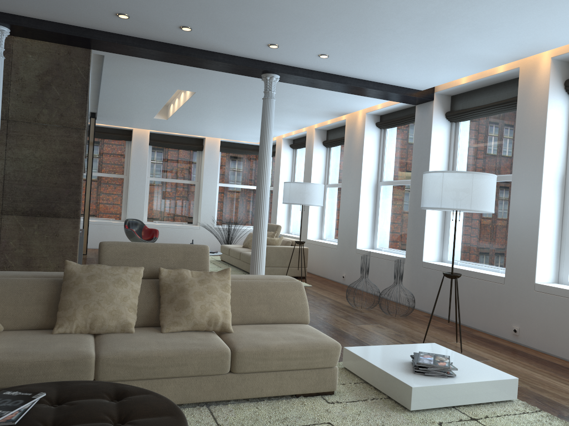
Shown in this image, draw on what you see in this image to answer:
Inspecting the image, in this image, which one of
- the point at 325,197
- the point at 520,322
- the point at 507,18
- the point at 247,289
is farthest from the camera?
the point at 325,197

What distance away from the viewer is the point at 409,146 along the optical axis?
7.83 meters

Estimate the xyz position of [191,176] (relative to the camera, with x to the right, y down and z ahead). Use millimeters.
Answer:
(-2467, -971, 13141)

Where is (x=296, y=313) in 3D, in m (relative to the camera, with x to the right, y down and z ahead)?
(0.09, 0.77, 3.78)

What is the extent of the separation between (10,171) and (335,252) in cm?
558

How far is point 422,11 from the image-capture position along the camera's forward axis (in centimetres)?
415

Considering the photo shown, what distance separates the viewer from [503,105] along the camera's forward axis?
5.88m

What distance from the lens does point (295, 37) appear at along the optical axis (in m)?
4.98

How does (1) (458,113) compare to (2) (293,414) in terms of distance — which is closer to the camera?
(2) (293,414)

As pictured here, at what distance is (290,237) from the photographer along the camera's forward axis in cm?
1114

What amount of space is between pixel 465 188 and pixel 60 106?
4344 millimetres

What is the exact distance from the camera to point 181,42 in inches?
212

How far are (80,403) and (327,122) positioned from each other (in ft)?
27.2

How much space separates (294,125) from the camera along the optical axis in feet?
33.2

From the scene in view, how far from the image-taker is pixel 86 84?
217 inches

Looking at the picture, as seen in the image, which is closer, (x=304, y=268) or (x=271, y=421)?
(x=271, y=421)

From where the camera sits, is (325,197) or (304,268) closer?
(304,268)

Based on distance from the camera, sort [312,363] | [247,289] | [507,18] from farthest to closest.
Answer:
[507,18] > [247,289] > [312,363]

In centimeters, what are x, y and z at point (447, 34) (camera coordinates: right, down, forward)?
(152, -167, 460)

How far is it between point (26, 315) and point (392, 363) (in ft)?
8.19

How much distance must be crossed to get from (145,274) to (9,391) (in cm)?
142

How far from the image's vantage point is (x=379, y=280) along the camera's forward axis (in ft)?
25.3

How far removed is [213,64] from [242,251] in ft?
15.4
